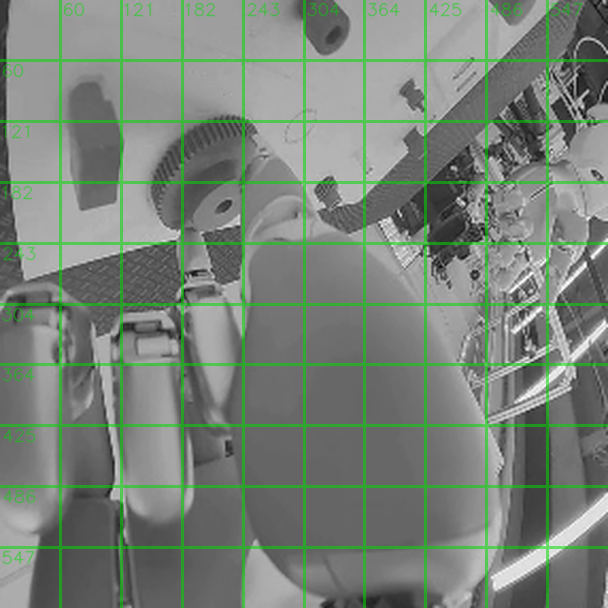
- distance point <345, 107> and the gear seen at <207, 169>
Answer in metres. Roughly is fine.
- ~0.10 m
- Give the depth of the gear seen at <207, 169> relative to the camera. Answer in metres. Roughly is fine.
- ~0.12 m
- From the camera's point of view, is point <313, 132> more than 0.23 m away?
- nope
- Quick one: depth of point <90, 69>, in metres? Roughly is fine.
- ~0.06 m
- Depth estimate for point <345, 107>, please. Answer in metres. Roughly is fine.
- ~0.17 m
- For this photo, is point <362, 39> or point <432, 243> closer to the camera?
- point <362, 39>
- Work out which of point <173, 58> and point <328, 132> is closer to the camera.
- point <173, 58>
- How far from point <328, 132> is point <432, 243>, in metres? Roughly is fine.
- ~1.93 m
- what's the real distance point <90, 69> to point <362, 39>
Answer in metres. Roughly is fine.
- ~0.12 m
